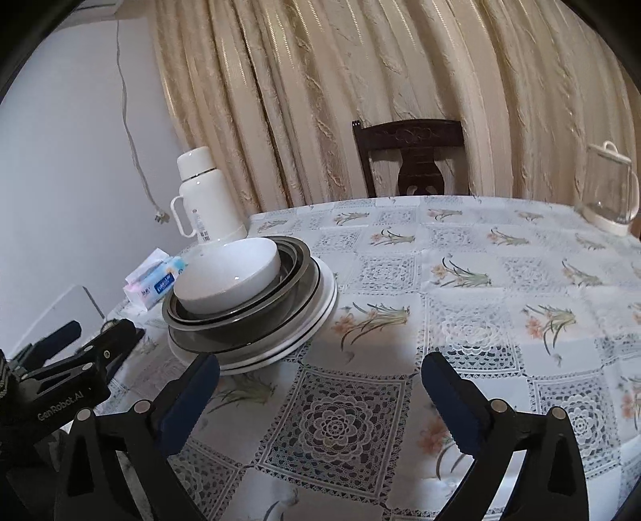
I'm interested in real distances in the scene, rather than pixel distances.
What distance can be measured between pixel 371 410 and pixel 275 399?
81mm

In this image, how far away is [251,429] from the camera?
0.169 m

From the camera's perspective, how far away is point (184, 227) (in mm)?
481

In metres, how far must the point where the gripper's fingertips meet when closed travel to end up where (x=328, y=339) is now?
0.105

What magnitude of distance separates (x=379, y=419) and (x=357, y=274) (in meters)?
0.194

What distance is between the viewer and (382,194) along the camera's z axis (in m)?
0.834

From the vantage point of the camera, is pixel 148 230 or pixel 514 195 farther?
pixel 148 230

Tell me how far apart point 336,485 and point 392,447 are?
0.045 meters

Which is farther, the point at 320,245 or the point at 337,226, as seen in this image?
the point at 337,226

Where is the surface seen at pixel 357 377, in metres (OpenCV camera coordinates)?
(0.029, 0.077, 0.190)

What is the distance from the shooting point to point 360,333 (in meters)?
0.230

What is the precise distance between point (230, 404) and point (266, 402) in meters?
0.036

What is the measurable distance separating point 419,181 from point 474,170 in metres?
0.200

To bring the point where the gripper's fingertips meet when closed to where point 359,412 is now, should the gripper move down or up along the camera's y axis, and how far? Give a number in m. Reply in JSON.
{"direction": "down", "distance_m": 0.060}

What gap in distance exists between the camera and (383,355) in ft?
0.661

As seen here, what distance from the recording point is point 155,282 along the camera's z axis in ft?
1.266

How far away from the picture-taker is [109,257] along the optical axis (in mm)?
697

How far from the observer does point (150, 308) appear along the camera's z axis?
374 millimetres

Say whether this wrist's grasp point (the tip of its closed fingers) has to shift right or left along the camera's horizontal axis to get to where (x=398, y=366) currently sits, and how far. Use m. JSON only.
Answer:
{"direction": "right", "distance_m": 0.061}

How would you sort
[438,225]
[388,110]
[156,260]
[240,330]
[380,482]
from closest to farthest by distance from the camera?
1. [380,482]
2. [240,330]
3. [438,225]
4. [156,260]
5. [388,110]

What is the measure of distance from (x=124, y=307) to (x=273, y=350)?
16.79 inches

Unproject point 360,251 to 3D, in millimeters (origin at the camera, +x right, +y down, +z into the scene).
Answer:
(58, -49, 371)

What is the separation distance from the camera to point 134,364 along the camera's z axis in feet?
0.820

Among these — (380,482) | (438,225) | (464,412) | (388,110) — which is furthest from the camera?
(388,110)

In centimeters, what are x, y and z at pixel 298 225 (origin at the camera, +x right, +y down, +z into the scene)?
(-5.2, -12.5, 53.1)

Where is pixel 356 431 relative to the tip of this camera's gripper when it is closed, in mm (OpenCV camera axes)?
(24, 70, 25)

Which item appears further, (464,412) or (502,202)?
(502,202)
